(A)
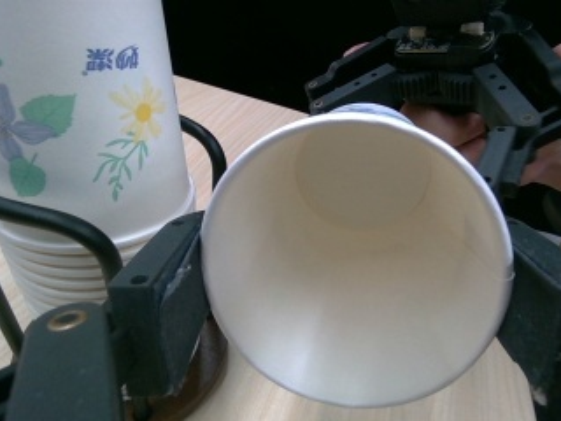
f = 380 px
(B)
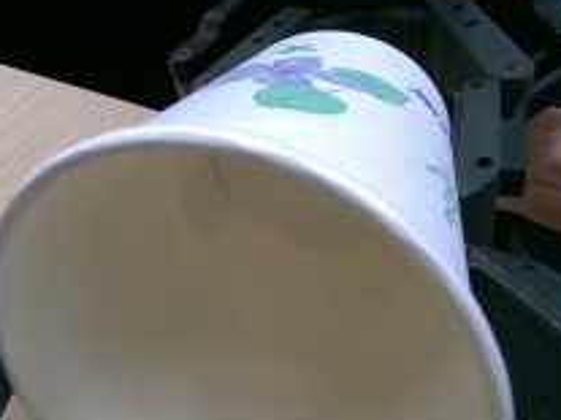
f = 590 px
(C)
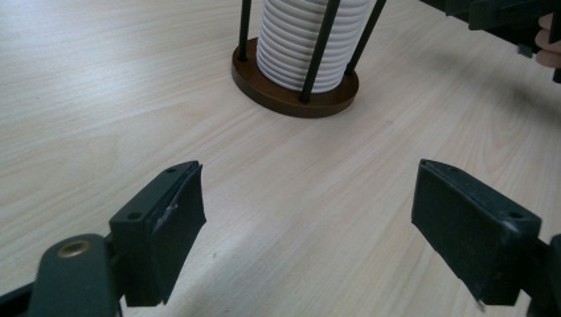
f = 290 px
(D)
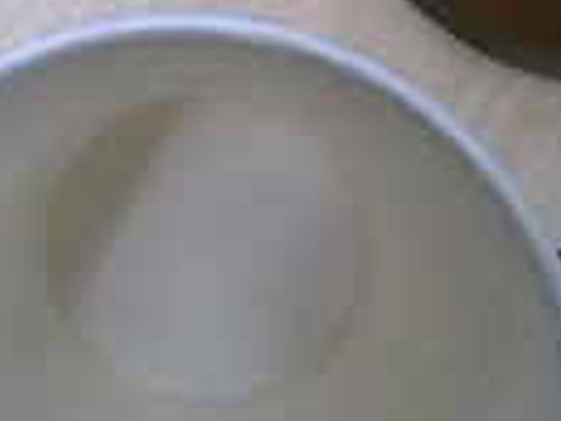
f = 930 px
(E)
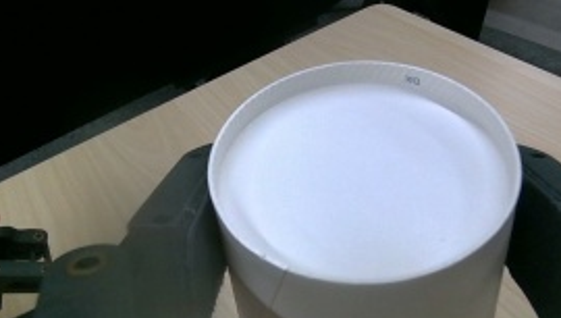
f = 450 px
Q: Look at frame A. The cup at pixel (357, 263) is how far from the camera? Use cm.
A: 12.0
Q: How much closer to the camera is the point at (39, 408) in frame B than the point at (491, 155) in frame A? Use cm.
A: 4.6
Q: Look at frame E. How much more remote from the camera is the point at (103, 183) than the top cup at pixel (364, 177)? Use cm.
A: 33.8
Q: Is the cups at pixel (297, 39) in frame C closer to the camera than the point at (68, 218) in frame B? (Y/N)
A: N
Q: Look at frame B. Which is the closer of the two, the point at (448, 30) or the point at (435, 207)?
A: point at (435, 207)
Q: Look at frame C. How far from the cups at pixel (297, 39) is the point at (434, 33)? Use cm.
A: 32.7
